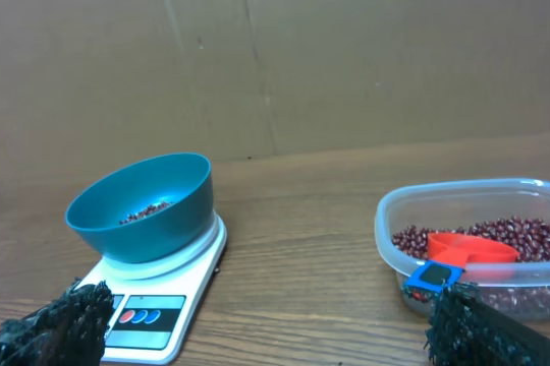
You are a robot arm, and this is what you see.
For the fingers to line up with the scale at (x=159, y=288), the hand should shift 12.3 cm left.
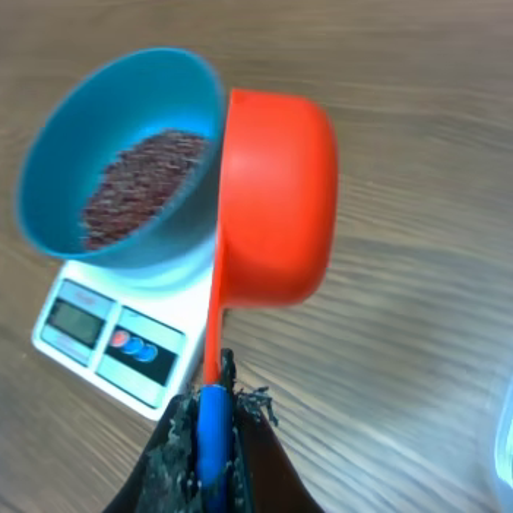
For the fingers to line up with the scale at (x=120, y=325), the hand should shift 8.4 cm left.
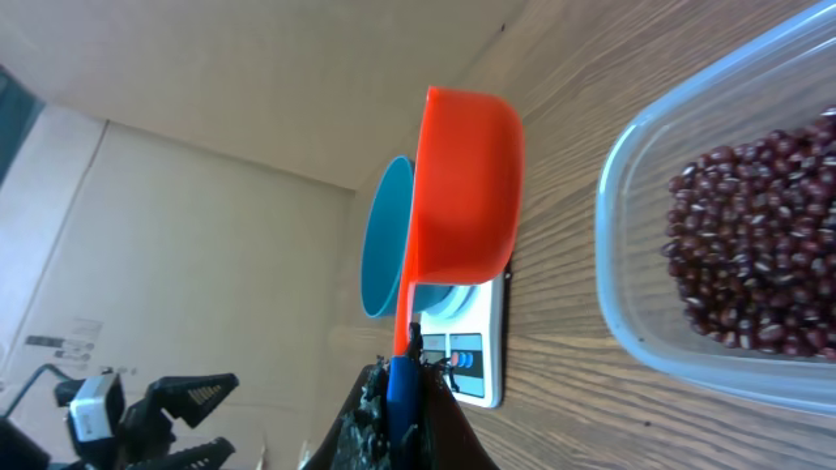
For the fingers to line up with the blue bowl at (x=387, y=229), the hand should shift 3.6 cm left.
